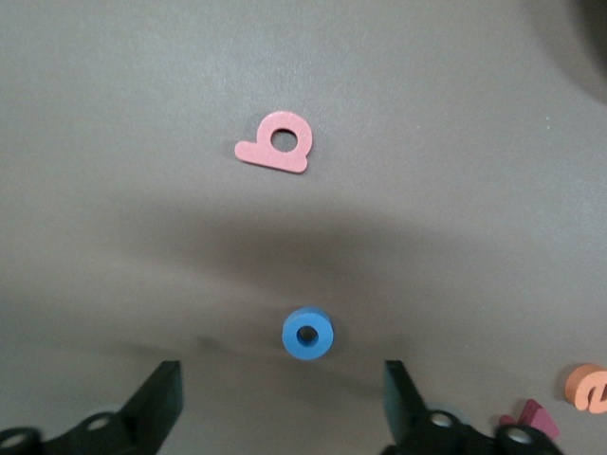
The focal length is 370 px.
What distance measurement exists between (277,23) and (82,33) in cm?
8.4

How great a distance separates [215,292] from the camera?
7.07 inches

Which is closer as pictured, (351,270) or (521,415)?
(351,270)

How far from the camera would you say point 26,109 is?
16.0cm

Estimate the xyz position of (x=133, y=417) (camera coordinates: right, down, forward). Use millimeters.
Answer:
(-54, 58, 114)

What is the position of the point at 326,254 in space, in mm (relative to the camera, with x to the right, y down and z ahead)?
(10, 11, 179)

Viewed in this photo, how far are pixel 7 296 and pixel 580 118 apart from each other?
0.942ft

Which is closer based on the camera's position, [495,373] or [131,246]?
[131,246]

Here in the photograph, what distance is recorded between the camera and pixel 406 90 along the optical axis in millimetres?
167

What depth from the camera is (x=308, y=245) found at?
0.178m

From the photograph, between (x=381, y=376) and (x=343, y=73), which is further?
(x=381, y=376)

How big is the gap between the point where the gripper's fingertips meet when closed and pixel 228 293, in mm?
45

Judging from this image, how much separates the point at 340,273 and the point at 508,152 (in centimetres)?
10.0

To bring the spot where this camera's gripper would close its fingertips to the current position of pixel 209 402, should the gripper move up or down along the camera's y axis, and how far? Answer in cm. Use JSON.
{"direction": "down", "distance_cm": 2.7}

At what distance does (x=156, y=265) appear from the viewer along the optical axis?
0.576ft

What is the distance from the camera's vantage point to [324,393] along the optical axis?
193 mm

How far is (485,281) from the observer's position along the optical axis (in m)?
0.186

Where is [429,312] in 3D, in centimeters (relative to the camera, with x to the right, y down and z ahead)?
(6.3, 4.1, 18.8)

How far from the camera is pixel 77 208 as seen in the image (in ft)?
0.553

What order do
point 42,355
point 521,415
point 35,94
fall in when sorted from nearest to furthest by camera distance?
point 35,94
point 42,355
point 521,415

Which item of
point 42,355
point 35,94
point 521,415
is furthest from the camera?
point 521,415

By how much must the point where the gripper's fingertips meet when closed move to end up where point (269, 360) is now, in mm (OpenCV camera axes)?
(-8, 4, 24)

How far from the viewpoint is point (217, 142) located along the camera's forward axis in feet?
0.548

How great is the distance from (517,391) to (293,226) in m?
0.153

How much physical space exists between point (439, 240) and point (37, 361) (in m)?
0.208

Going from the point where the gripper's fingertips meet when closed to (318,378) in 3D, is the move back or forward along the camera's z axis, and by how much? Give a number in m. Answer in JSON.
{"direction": "forward", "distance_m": 0.027}

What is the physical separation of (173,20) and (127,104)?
0.041 m
